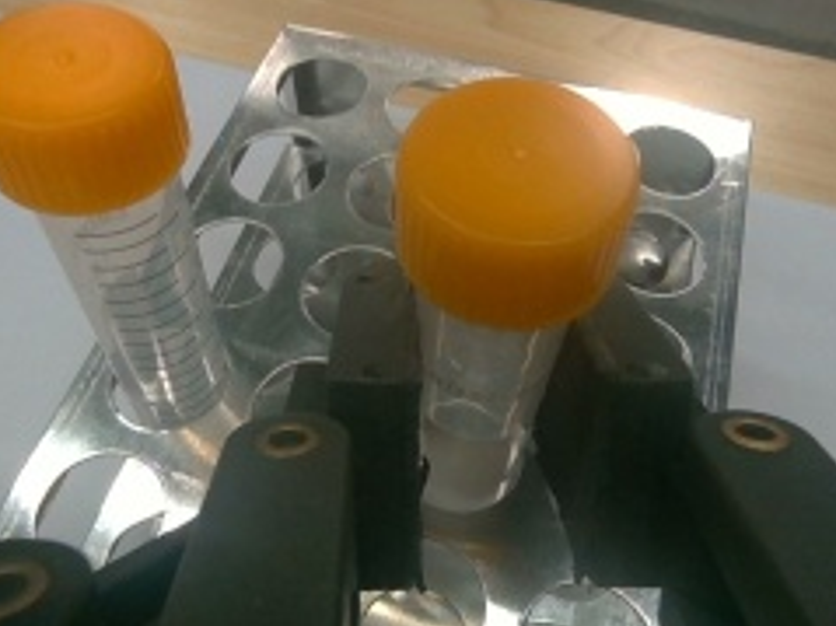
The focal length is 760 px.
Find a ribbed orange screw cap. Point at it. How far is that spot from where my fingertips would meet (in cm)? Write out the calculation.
Where the fingertips would meet: at (482, 376), depth: about 11.2 cm
Ribbed orange screw cap: at (64, 71), depth: about 7.3 cm
Ahead = object depth - fingertip depth = 7.3 - 11.2 = -3.9 cm
Right of the fingertips: about -4.3 cm
Down from the fingertips: about -3.2 cm
Straight-line distance = sqrt(ahead^2 + right^2 + down^2) = sqrt((-3.9)^2 + (-4.3)^2 + (-3.2)^2) = 6.6 cm
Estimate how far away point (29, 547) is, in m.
0.062
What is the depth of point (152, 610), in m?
0.068
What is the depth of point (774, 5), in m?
1.420
